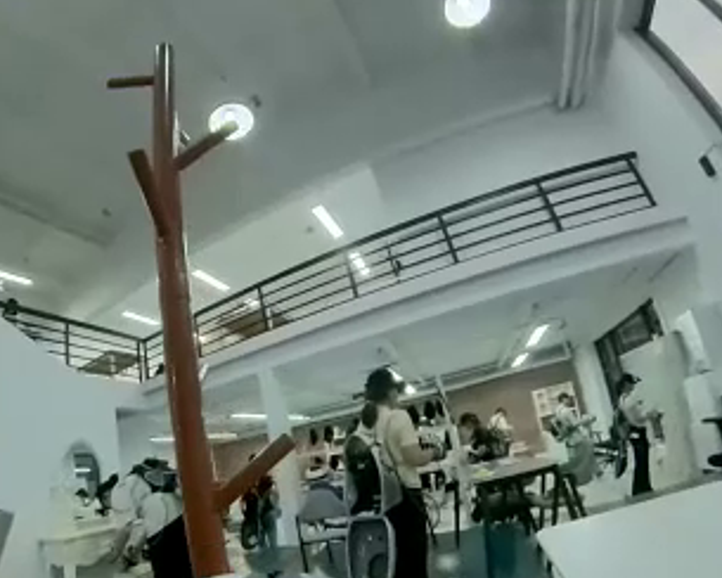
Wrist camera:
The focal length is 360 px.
What's the camera depth reading for the coat rack near (178, 403)?
29cm
